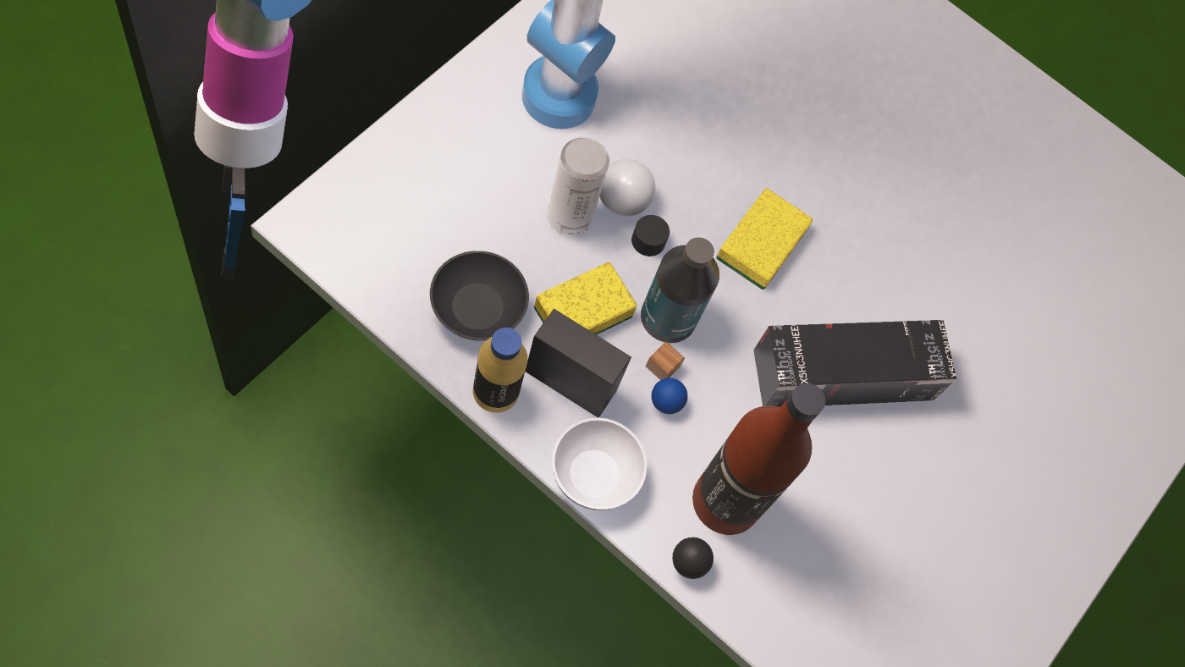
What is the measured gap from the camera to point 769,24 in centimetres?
169.6

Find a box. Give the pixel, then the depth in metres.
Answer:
[576,362], 1.357 metres

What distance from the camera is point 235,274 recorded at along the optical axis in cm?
182.0

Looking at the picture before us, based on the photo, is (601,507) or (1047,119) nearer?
(601,507)

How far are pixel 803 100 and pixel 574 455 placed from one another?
1.853ft

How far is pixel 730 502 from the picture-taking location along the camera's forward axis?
1320 mm

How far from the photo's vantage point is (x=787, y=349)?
1.431m

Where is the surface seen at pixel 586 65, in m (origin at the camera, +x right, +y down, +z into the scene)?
(-0.006, -0.300, 1.480)

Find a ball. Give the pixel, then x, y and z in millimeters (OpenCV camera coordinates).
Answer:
(692, 558), at (102, 229, 1347)

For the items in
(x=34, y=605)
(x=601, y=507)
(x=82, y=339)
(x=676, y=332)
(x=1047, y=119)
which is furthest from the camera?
(x=82, y=339)

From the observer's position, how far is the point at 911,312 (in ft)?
5.090

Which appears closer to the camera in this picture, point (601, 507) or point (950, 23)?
point (601, 507)

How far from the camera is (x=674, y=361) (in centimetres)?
144.9

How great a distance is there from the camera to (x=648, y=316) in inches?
57.71

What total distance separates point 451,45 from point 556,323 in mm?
665

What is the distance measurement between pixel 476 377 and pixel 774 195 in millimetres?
434

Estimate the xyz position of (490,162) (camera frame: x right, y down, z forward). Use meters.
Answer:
(-0.120, -0.200, 1.552)

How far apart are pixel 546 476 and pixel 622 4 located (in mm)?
637

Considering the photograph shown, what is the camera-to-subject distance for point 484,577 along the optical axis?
2068 millimetres
